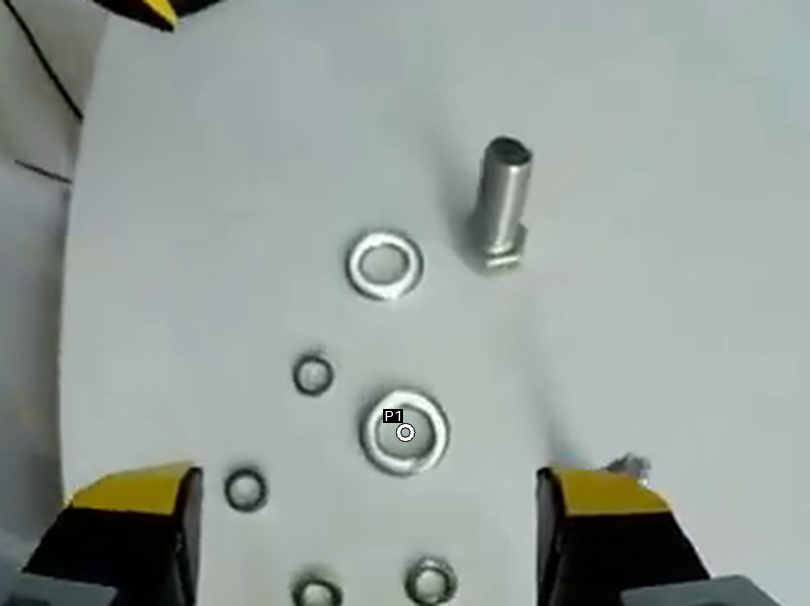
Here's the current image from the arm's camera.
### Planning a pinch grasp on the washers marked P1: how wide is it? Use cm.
To grasp the washers marked P1, the gripper must open about 3.5 centimeters.

